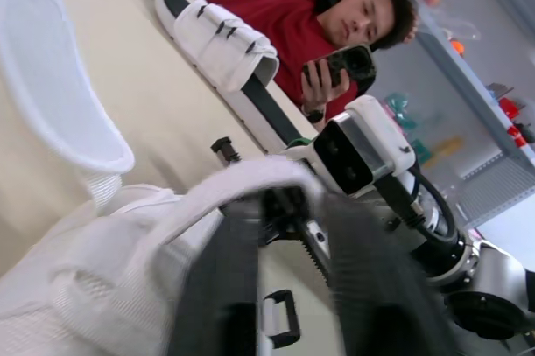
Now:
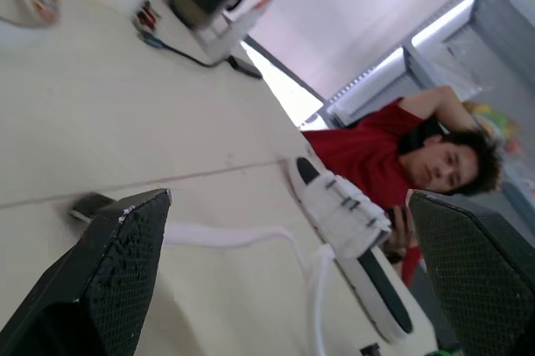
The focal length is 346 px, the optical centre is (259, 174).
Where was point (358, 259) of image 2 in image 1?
[242, 90]
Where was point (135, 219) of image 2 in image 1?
on the gripper
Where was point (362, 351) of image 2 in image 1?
[212, 147]
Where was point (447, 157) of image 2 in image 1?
[364, 8]
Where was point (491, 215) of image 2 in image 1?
on the gripper
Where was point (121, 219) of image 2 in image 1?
on the gripper
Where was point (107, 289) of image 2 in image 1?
on the gripper
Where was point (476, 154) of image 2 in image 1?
[392, 0]
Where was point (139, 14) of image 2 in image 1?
out of view
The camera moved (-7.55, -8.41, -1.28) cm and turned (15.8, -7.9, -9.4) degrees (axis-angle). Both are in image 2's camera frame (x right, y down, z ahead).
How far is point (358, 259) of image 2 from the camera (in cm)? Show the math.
Match in image 1: (242, 90)
Lens distortion: small
Without the rotation = (242, 90) rotated by (-15.8, 7.9, 9.4) degrees = (296, 189)
Parallax in y = 189 - 259 = -70 px
Pixels from centre = 189 - 174 = 15 px
Depth = (focal length * move down - pixels from centre * move ahead) / parallax = (346 * (-8.41) - 15 * (-1.28)) / (-70) = (-2909.86 - (-19.2)) / (-70) = -2890.66 / (-70) = 41.3 cm
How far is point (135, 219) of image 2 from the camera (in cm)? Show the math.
Match in image 1: it moves with the camera, so can't triangulate
Depth: about 7.7 cm
